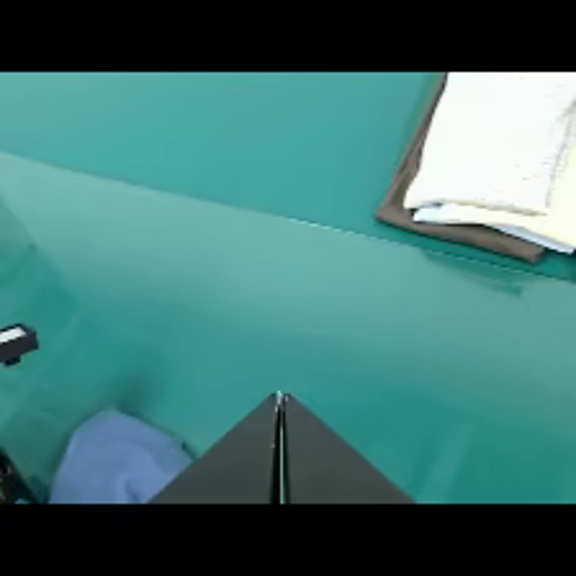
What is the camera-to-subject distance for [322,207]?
675 millimetres

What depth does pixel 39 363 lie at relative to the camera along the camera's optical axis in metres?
0.617

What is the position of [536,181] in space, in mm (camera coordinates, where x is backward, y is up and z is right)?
(-598, 140, 289)

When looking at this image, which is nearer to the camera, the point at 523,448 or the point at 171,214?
the point at 523,448

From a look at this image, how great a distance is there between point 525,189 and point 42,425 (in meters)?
0.535

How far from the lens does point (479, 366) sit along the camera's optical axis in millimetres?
535

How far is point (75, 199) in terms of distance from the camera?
0.750m

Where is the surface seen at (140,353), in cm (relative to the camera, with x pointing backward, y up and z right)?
(-60.4, -3.4, -11.3)

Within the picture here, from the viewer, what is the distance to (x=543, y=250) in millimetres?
591

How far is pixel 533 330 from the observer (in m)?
0.545

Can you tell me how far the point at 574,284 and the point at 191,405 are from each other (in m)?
0.384

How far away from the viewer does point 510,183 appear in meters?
0.601

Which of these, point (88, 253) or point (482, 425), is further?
point (88, 253)

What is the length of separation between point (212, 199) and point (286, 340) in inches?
8.87

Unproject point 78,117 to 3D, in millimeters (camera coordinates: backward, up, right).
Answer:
(-844, 291, -245)

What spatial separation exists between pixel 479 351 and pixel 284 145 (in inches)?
14.15

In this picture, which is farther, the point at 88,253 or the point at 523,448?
the point at 88,253

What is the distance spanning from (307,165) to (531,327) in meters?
0.320

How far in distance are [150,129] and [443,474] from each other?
57.9 cm

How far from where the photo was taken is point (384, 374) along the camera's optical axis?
21.47 inches

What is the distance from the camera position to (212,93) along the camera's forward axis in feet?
2.690
